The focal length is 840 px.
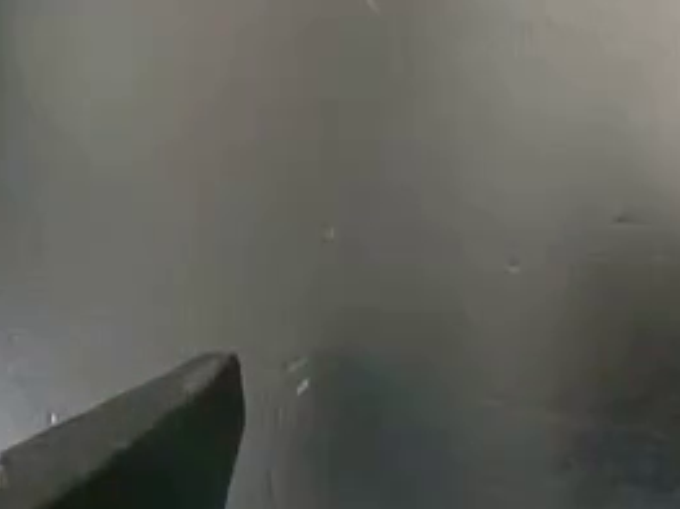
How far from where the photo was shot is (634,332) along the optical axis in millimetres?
109

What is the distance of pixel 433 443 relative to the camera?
0.387 feet

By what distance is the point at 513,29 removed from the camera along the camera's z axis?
0.12m

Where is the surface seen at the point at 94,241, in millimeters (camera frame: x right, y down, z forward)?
(-37, -2, 137)

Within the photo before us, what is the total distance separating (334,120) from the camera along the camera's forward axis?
4.87 inches

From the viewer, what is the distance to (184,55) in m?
0.13

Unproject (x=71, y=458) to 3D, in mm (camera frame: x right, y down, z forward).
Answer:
(-23, 18, 78)

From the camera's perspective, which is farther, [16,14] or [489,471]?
[16,14]

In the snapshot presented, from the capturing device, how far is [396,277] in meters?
0.12

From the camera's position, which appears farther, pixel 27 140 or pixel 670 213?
pixel 27 140

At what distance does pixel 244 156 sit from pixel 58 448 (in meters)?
0.06

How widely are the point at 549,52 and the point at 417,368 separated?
48 mm

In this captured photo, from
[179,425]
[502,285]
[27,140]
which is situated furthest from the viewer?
[27,140]

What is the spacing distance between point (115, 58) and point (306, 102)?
0.03 meters

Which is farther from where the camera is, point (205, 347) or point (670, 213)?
point (205, 347)

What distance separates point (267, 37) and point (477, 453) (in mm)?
68

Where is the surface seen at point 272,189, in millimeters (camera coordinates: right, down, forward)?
(-9, -10, 127)

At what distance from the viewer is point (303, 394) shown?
0.12 metres

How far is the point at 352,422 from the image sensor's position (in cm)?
12.2

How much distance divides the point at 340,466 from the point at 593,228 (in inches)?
1.96

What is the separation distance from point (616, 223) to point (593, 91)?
19 mm

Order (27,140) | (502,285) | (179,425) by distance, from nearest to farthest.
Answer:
(179,425) → (502,285) → (27,140)

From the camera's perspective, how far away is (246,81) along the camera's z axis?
5.07 inches
